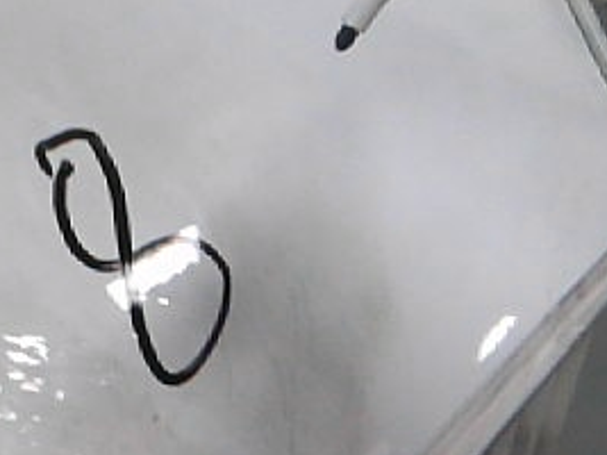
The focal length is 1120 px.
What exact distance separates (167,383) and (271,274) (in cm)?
6.5

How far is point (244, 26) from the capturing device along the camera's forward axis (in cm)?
40.5

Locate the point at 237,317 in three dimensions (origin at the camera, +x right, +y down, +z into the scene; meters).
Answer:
(-0.021, 0.029, 0.357)

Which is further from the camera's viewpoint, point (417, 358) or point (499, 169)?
point (499, 169)

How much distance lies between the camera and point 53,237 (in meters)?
0.311

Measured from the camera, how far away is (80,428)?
0.978ft

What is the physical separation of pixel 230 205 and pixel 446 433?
0.124m

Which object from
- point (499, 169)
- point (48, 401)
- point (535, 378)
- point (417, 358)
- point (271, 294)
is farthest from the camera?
point (499, 169)

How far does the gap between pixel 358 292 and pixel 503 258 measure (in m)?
0.105

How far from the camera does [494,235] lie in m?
0.490

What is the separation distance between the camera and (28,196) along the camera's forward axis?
0.310m

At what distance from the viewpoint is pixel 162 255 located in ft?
1.119

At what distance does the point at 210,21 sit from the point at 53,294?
129mm

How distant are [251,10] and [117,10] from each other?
0.217 ft

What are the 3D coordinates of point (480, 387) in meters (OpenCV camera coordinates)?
(0.070, 0.064, 0.443)

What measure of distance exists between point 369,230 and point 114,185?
121 mm

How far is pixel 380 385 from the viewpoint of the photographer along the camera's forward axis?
401 millimetres

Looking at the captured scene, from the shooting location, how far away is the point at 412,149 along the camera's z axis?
0.463m

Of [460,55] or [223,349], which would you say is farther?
[460,55]

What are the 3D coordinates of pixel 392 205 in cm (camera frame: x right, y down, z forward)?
(3.5, -0.8, 44.0)

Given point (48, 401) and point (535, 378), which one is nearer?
point (48, 401)

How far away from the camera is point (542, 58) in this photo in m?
0.574

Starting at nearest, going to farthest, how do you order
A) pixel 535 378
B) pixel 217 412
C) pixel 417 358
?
pixel 217 412, pixel 417 358, pixel 535 378
